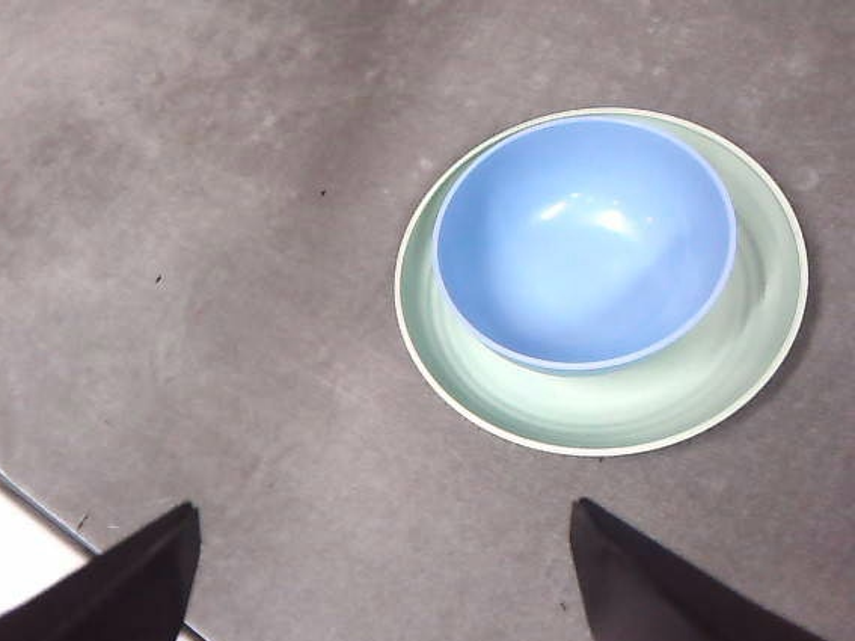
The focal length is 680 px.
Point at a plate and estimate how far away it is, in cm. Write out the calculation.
Location: (644, 407)
Endpoints: (395, 282), (807, 282)
Apparent span = 807 - 395 = 412 px
Actual span ≈ 20.1 cm
Depth = focal length · actual span / apparent span = 680 · 20.1 / 412 = 33.2 cm
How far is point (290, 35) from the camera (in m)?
0.505
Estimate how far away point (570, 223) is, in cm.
38.7
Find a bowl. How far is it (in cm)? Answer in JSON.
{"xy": [584, 242], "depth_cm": 38.1}
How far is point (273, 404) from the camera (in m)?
0.391
